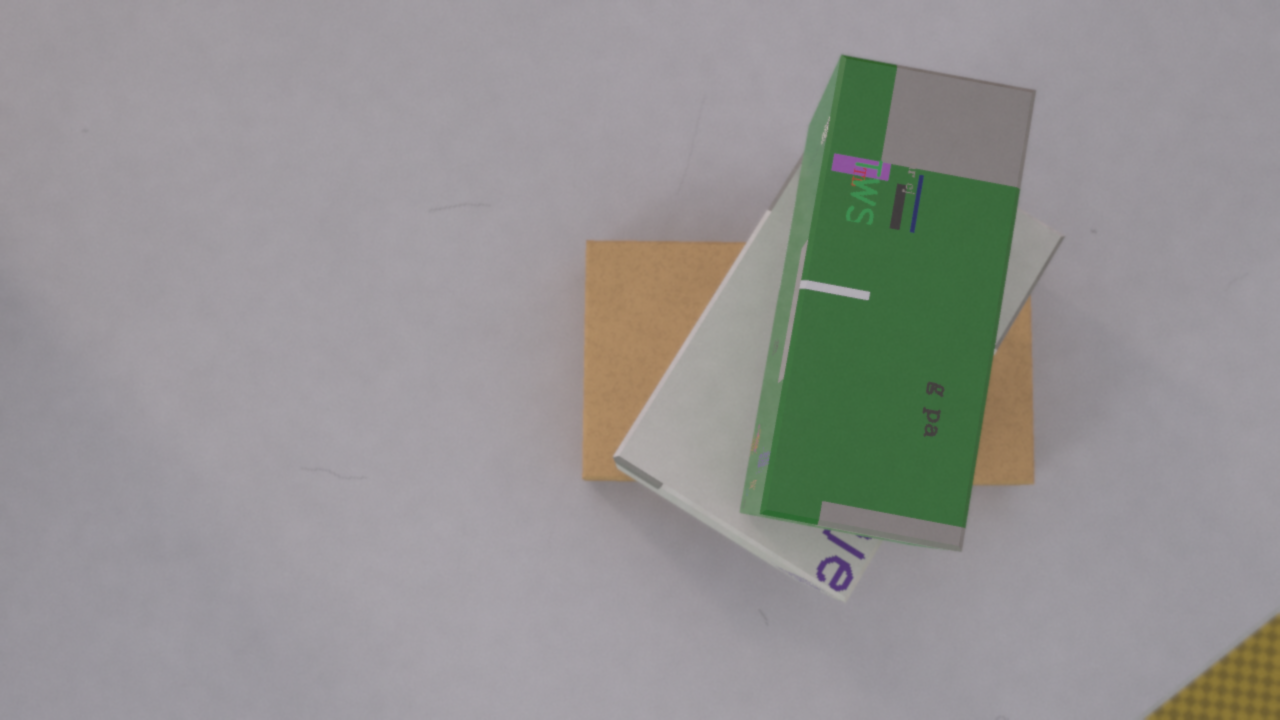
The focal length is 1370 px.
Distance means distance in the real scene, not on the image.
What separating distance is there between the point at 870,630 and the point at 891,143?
0.517ft

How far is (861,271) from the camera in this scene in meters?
0.200

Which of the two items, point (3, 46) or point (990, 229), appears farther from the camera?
point (3, 46)

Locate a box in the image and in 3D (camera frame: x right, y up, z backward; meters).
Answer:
(890,305), at (0.036, 0.008, -0.199)

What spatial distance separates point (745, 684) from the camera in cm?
32.4

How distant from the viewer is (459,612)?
0.326 metres

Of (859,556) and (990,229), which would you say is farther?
(859,556)

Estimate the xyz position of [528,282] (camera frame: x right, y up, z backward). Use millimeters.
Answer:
(-27, 19, -334)

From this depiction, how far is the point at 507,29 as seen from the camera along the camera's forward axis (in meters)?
0.341

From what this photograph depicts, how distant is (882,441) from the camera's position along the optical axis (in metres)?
0.197

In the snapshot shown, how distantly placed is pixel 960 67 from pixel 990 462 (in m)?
0.101

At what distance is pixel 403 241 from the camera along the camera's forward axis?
335mm

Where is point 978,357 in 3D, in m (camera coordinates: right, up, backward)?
(0.049, 0.000, -0.198)

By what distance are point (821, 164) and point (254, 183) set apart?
182mm

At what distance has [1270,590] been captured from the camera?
327mm

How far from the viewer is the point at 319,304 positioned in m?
0.333

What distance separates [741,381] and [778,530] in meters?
0.026

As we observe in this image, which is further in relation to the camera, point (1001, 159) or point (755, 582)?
point (755, 582)
